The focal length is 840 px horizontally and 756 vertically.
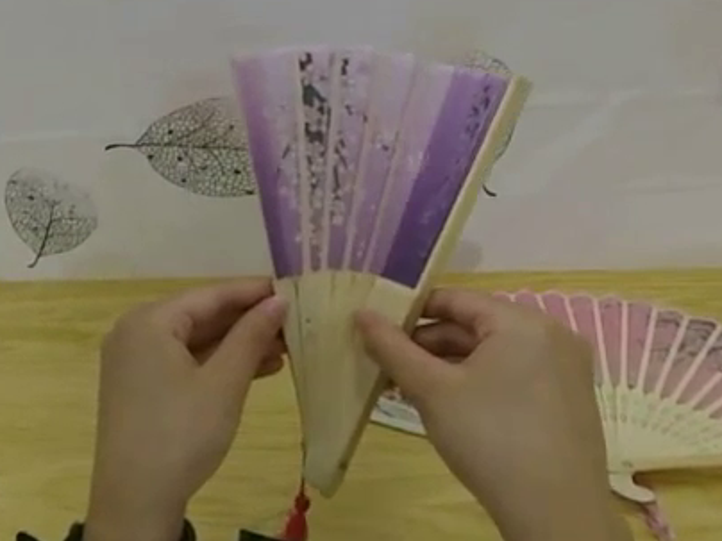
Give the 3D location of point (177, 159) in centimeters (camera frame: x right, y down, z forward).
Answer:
(-13.6, -9.3, 63.1)

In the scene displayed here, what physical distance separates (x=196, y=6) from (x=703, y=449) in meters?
0.434

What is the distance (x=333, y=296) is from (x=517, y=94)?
0.392 ft

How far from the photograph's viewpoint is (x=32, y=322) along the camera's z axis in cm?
66.9

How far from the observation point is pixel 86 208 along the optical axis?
0.658 metres

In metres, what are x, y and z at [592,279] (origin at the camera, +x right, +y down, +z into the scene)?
(0.173, 0.005, 0.743)

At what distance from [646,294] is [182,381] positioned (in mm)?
496

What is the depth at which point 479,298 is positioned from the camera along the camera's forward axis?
35.9 centimetres

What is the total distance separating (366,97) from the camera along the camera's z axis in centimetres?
36.3

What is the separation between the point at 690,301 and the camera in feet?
2.395

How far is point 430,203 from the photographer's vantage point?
37.9cm

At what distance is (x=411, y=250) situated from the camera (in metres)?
0.379

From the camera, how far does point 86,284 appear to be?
0.713 meters

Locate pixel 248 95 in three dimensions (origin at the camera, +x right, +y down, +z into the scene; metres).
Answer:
(-0.043, -0.077, 0.331)

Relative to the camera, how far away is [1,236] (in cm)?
67.1
